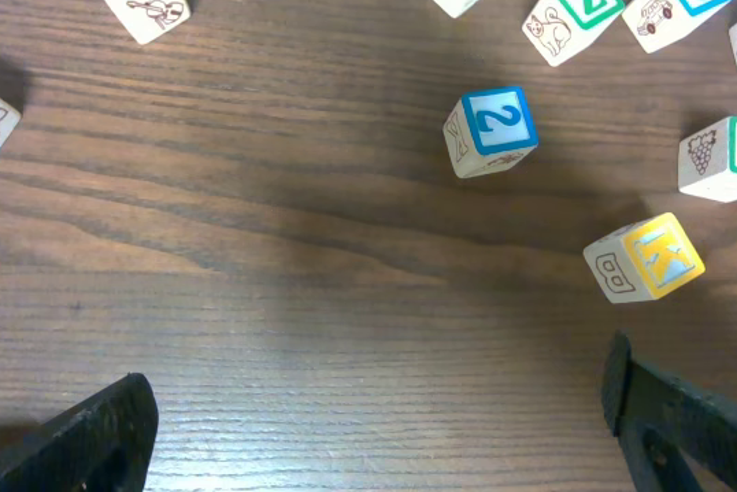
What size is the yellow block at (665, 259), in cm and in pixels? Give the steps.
Actual size ≈ 3.0 cm
Opposite edges: (645, 224), (681, 286)
Apparent size = √((681 - 645)² + (286 - 224)²) = 72 px
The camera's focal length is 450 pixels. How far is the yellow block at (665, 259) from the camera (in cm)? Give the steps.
Distance = focal length · actual size / apparent size = 450 · 3.0 / 72 = 18.8 cm
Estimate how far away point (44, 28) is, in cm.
21.1
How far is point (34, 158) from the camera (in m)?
0.199
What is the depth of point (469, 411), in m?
0.199
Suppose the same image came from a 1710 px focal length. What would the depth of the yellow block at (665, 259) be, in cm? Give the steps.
Distance = focal length · actual size / apparent size = 1710 · 3.0 / 72 = 71.2 cm
